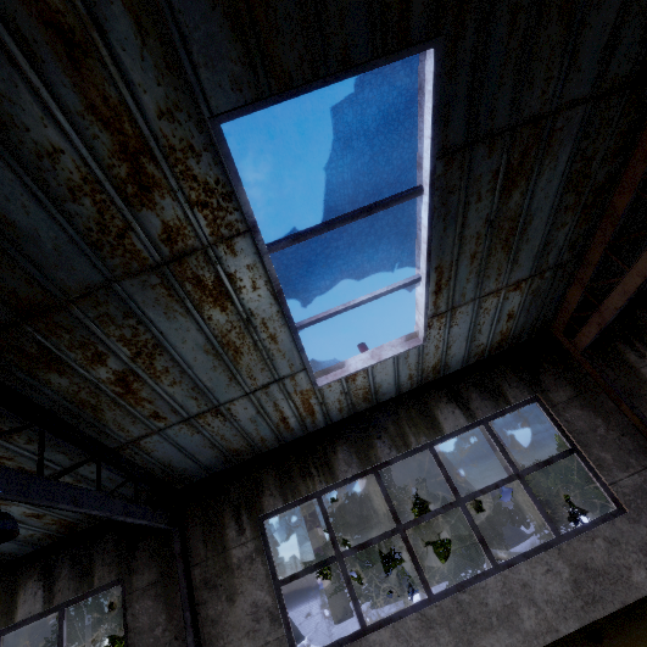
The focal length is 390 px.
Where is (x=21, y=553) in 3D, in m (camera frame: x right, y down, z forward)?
(-5.47, 4.15, 7.07)

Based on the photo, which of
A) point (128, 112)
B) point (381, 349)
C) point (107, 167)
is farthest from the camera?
point (381, 349)

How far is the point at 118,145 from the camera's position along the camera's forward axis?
284 centimetres

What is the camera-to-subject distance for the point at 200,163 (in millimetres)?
3156

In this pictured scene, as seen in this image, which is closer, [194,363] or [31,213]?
[31,213]

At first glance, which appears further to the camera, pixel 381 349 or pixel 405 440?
pixel 405 440

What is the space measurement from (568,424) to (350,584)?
181 inches

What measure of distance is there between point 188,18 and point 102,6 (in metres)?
0.50

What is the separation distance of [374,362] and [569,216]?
3497 mm

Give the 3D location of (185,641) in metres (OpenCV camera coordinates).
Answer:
(-2.14, 4.90, 6.20)

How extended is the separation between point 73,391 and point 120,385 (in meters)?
0.49

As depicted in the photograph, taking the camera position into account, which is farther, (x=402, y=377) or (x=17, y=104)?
(x=402, y=377)

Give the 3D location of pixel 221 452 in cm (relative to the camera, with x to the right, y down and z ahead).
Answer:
(-181, 227, 694)

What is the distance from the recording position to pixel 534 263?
6.06 metres

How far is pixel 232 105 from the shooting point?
2.92m

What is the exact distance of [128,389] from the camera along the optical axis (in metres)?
4.87

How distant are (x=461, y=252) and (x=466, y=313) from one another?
151 centimetres

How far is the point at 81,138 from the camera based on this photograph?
272 centimetres

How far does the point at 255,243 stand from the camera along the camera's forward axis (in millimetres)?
3936

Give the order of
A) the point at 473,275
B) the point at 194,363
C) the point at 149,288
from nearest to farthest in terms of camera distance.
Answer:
the point at 149,288, the point at 194,363, the point at 473,275

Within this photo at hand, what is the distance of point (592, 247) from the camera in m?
6.20

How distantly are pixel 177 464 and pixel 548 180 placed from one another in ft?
22.9

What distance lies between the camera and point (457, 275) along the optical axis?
18.3ft
